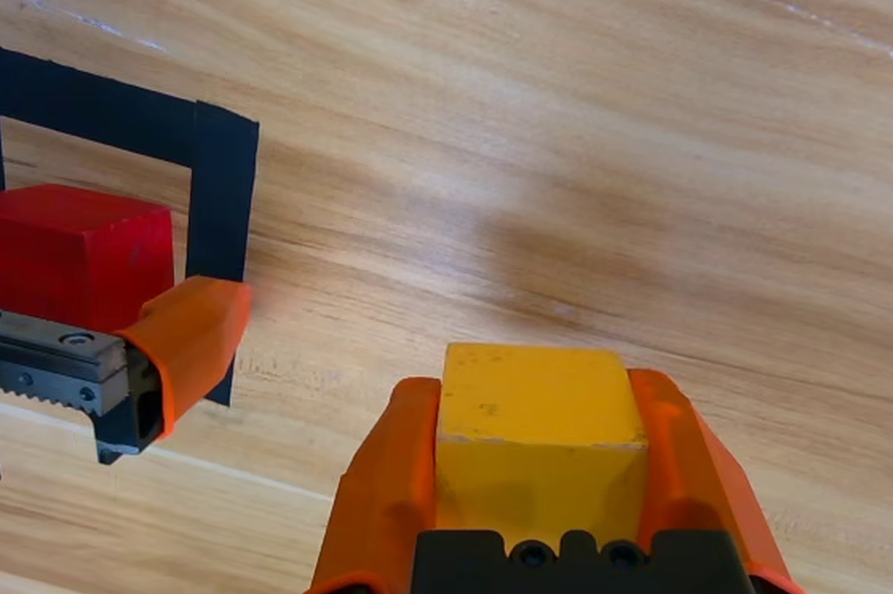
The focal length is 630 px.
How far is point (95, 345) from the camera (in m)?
0.138
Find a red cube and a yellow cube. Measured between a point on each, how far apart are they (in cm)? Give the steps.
Red cube: at (82, 254), depth ≈ 16.6 cm
Yellow cube: at (540, 441), depth ≈ 11.8 cm
Gap in the image plane ≈ 12.8 cm
Depth gap = 16.6 - 11.8 = 4.8 cm
Straight-line distance = √(gap in the image plane² + depth gap²) = √(12.8² + 4.8²) = 13.7 cm
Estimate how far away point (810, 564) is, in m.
0.235
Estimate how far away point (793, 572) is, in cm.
23.7
